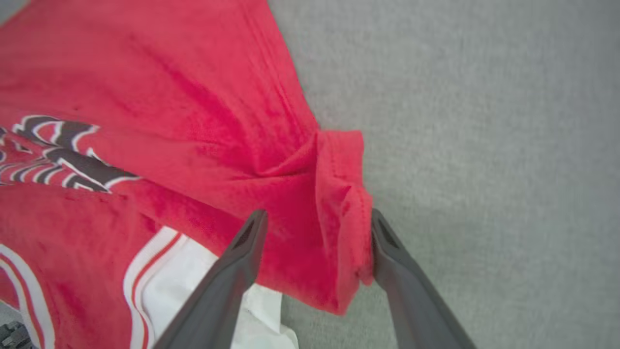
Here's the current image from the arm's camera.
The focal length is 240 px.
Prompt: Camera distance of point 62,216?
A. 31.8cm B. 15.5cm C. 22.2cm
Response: B

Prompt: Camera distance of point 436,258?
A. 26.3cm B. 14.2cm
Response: B

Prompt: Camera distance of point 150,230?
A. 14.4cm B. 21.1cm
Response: A

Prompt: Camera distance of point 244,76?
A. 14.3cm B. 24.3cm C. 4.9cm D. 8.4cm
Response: A

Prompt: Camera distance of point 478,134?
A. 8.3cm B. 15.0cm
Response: B

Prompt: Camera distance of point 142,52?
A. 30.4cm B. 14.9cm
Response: B

